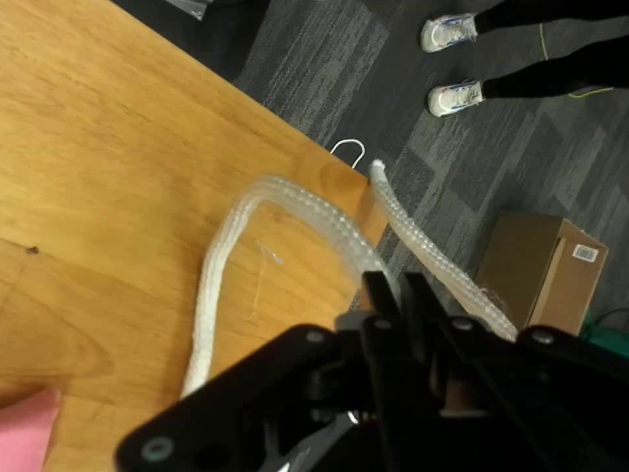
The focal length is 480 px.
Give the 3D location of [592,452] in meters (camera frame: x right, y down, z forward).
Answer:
(0.043, 0.034, 0.075)

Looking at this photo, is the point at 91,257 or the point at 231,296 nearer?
the point at 91,257

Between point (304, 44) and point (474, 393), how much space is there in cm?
132.2

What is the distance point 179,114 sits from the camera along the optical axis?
294mm

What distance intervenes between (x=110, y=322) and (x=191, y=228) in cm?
7.7

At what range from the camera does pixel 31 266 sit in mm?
270

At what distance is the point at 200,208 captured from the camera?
31.2cm

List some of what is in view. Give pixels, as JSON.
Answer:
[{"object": "white rope", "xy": [208, 295]}]

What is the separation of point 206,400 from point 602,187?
2503 mm

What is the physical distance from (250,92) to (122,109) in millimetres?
1028

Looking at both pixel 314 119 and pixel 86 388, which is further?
pixel 314 119

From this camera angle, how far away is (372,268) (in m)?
0.171

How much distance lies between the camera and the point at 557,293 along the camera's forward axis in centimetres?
190.5

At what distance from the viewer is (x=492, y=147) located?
1767 mm

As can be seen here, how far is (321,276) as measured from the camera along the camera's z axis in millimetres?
382

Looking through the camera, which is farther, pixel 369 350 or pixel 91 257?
pixel 91 257

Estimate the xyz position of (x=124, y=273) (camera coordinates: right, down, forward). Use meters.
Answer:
(-0.118, 0.023, 0.298)

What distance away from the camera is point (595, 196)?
2.184 m
